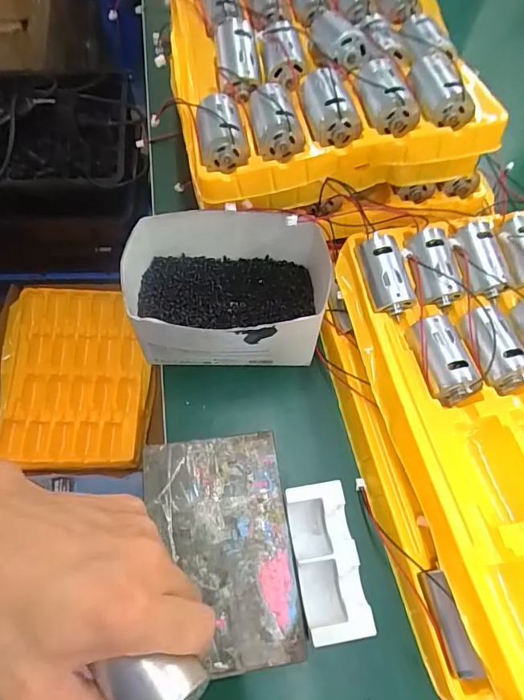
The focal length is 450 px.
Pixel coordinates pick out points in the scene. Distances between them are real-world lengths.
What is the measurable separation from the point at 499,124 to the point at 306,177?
0.470 feet

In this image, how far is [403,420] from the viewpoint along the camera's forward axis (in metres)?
0.317

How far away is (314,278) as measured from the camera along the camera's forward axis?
407 mm

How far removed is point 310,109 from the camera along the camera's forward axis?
13.25 inches

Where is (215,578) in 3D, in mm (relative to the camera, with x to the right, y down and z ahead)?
(-31, 152, 300)

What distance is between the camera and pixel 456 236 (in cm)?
37.1

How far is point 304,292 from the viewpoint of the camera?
39.5 centimetres

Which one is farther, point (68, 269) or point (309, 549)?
point (68, 269)

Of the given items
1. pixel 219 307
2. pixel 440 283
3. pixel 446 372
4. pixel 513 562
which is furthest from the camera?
pixel 219 307

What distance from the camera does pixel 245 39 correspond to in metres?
0.371

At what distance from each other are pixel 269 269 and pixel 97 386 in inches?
22.75

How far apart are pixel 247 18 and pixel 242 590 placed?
456 mm

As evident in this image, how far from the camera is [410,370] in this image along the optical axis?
0.330 m

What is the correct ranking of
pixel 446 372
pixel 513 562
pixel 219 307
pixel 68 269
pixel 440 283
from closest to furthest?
pixel 513 562
pixel 446 372
pixel 440 283
pixel 219 307
pixel 68 269

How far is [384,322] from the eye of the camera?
1.143 feet

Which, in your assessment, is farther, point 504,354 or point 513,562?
point 504,354

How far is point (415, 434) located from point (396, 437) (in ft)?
0.043

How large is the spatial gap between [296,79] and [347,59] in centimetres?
4.3

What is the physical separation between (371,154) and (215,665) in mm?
362

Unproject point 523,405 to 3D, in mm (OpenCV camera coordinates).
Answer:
(182, 39, 314)

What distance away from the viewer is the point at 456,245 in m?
0.368

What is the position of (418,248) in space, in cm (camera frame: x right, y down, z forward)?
(12.4, -8.1, 35.9)
